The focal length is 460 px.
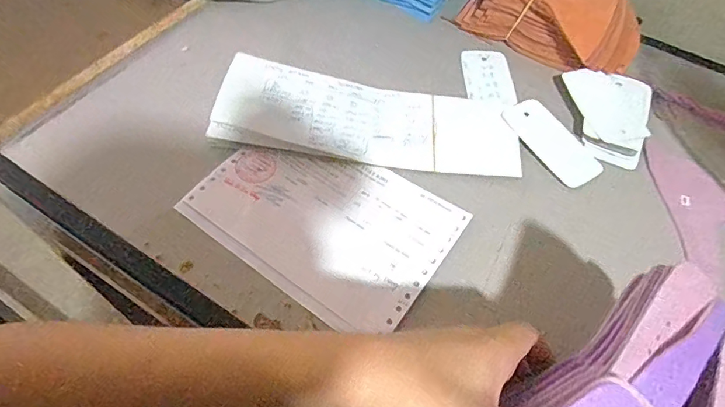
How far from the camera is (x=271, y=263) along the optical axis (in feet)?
1.219

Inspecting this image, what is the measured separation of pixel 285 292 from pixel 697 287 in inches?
10.23

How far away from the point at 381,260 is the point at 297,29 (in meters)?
0.335

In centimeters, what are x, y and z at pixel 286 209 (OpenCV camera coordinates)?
(-6.5, 0.5, 40.1)

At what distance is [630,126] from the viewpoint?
1.491 feet

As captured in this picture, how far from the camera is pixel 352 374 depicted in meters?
0.210

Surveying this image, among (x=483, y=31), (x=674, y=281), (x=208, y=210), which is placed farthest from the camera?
(x=483, y=31)

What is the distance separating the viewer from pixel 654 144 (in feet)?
1.524

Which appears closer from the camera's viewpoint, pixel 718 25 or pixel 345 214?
pixel 345 214

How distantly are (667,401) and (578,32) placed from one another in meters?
0.379

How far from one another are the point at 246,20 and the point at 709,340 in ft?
1.740

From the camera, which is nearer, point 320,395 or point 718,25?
point 320,395

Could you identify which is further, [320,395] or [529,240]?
[529,240]

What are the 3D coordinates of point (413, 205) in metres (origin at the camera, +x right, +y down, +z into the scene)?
(0.045, 0.002, 0.408)

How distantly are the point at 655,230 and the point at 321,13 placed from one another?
436 mm

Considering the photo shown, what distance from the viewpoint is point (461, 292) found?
36.7 cm

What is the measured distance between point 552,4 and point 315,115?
27.4 centimetres

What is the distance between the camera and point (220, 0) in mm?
551

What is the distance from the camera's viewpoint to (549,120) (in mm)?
468

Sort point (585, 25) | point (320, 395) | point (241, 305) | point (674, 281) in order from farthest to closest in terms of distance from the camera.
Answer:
point (585, 25)
point (241, 305)
point (674, 281)
point (320, 395)

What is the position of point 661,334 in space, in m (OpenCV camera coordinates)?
(0.150, 0.066, 0.233)

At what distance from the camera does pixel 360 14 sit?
0.577m

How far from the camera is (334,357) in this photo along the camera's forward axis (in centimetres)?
21.5
